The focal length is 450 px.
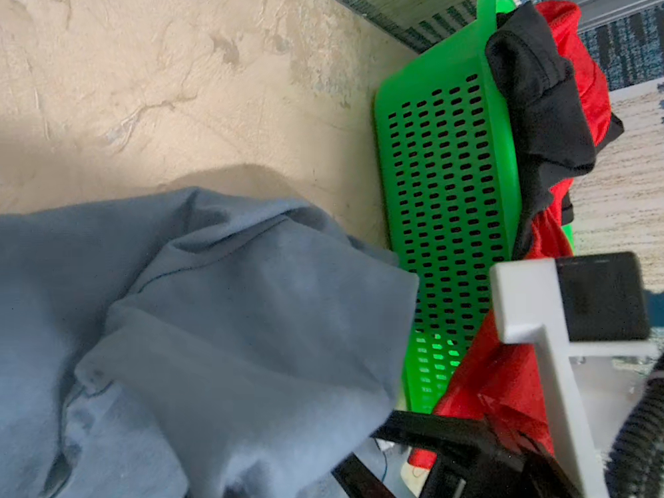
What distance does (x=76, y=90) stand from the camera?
157mm

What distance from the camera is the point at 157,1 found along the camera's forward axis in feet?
0.656

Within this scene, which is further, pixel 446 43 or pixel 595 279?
pixel 446 43

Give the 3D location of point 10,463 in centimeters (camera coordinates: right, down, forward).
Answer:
(-9.9, 6.3, 11.8)

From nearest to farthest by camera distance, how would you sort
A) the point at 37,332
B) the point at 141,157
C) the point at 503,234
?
the point at 37,332 → the point at 141,157 → the point at 503,234

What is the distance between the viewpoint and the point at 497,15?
1.090 feet

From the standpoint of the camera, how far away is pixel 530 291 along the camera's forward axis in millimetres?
206

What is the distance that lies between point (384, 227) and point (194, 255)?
0.235m

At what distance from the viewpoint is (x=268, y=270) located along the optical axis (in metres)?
0.201

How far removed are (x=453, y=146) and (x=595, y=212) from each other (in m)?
0.285

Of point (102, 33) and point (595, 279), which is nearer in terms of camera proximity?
point (102, 33)

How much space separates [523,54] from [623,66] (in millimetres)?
322

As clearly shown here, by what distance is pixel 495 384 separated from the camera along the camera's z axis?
0.295 meters

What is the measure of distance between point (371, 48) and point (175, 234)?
0.299m

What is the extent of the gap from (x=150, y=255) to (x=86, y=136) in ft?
0.169

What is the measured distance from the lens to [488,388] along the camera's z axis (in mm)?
296

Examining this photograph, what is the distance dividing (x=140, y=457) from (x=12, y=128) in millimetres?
125

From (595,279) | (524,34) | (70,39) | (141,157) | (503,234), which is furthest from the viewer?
(503,234)

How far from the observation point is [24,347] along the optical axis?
12.7 cm

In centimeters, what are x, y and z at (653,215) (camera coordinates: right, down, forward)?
(30.4, -3.0, 54.8)

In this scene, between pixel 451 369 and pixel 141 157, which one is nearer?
pixel 141 157

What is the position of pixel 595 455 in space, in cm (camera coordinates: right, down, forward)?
(9.0, 7.0, 19.2)

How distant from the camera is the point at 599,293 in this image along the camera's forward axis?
201 millimetres
